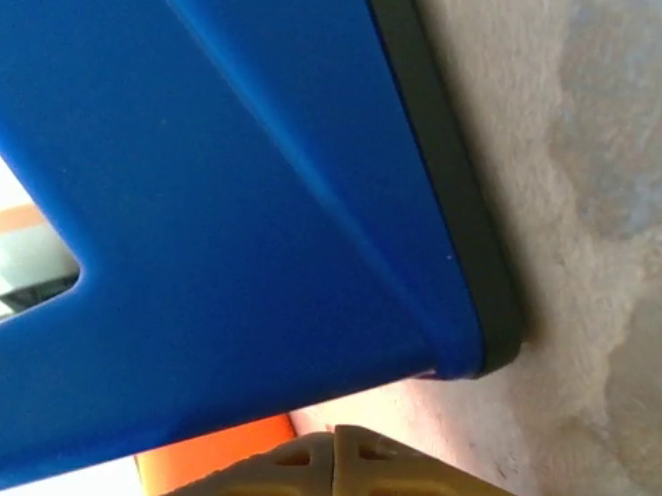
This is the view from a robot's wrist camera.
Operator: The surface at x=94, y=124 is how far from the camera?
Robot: 5.4cm
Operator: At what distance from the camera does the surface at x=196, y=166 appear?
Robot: 5.5cm
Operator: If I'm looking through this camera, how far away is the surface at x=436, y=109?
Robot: 6.0cm
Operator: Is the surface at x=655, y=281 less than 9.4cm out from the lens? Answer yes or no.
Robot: yes
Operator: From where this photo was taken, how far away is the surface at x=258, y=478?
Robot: 7.3cm
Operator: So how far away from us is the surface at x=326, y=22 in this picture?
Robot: 5.8cm
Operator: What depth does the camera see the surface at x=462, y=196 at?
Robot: 5.9cm
